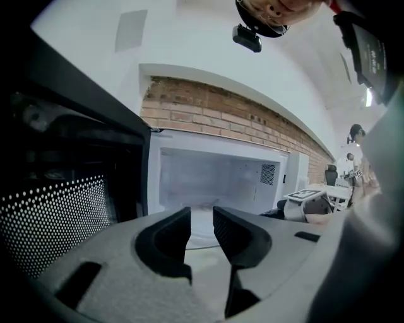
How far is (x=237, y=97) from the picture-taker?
1.915ft

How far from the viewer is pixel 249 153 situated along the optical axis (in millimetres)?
180

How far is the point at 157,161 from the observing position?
0.145 m

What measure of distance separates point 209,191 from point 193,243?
0.955 feet

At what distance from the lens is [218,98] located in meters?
0.550

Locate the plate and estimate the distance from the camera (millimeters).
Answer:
[202,238], 172 millimeters

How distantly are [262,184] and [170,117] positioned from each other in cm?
52.6

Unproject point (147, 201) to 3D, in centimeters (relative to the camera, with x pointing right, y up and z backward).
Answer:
(-8.3, -6.3, -12.7)

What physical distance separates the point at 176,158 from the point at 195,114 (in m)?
0.291

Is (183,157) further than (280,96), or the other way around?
(280,96)

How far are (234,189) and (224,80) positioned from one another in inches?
22.74

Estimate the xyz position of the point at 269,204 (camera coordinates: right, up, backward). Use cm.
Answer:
(18.8, -12.3, -21.9)

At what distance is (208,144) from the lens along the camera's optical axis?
0.160 m

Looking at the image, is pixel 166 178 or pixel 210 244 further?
pixel 166 178

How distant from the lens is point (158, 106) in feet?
1.535

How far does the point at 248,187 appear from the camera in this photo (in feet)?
1.030

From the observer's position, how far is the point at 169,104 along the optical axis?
0.482 metres

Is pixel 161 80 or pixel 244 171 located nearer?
pixel 244 171
